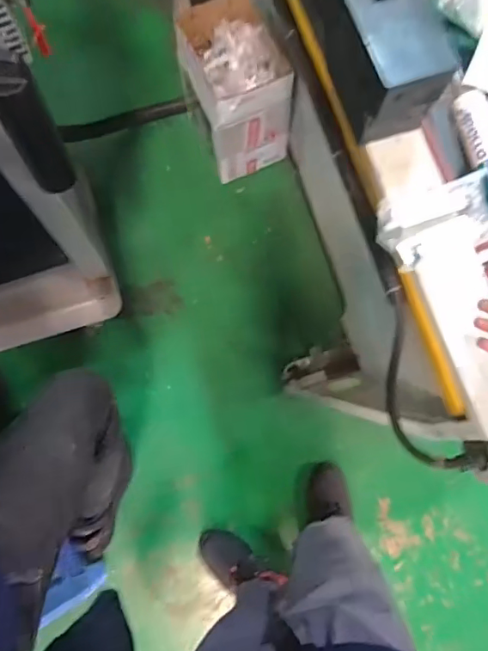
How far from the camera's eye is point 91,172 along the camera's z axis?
1568mm

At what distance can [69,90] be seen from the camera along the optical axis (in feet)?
5.705

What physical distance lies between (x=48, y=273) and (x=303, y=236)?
0.704 meters

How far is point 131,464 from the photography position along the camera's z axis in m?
1.338

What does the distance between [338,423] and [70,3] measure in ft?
5.595

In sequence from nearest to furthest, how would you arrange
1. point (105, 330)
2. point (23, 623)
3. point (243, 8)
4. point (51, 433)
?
point (23, 623) → point (51, 433) → point (243, 8) → point (105, 330)

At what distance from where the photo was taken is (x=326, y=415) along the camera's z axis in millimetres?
1375

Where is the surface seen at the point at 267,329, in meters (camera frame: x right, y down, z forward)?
(0.067, 0.012, 1.473)

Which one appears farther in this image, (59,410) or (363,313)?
(363,313)

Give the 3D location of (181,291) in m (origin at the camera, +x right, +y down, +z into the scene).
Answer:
(-0.182, -0.101, 1.496)

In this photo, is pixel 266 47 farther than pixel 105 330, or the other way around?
pixel 105 330

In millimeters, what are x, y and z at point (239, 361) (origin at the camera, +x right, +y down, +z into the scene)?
(-14, 102, 1462)

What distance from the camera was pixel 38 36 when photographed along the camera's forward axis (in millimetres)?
711

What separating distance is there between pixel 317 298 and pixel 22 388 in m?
0.839

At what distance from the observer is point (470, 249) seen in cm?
67.8

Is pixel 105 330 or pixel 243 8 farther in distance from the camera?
pixel 105 330

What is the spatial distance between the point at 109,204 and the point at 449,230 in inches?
44.31

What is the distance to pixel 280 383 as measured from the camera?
4.664 feet

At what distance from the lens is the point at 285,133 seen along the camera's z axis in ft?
4.733

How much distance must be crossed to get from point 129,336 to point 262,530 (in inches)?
24.77

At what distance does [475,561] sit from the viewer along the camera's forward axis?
1.302 metres

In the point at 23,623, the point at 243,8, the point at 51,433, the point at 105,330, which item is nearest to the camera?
the point at 23,623

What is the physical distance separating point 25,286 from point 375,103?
3.122 feet
